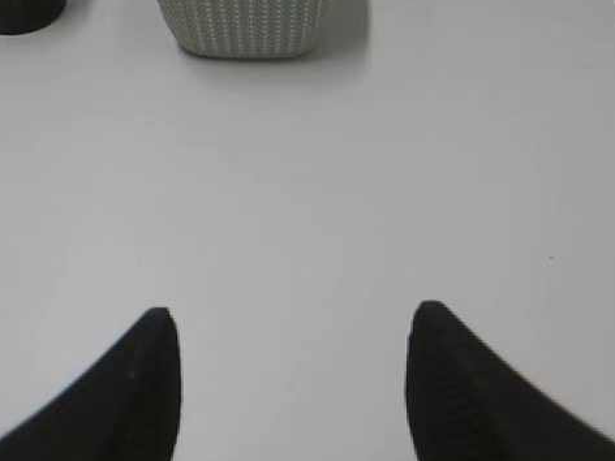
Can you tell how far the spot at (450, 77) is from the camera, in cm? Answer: 50.2 centimetres.
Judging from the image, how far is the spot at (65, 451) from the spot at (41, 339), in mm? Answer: 317 millimetres.
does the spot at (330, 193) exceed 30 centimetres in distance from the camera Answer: Yep.
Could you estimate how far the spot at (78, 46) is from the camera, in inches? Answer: 20.2 inches.
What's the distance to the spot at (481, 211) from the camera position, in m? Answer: 0.425 metres.
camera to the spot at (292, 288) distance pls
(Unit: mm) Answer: 388 millimetres.
